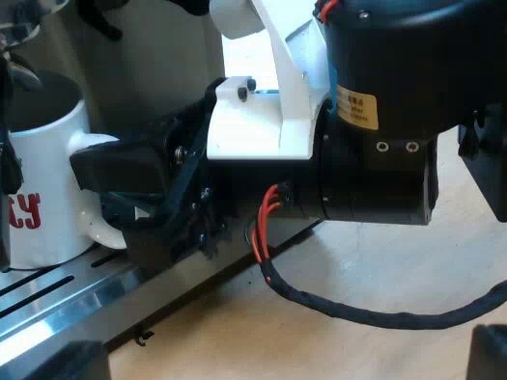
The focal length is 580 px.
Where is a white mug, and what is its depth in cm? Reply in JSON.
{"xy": [57, 221], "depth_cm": 33.8}
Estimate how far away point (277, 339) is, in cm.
40.4
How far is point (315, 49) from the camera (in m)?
0.251
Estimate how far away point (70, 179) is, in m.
0.330
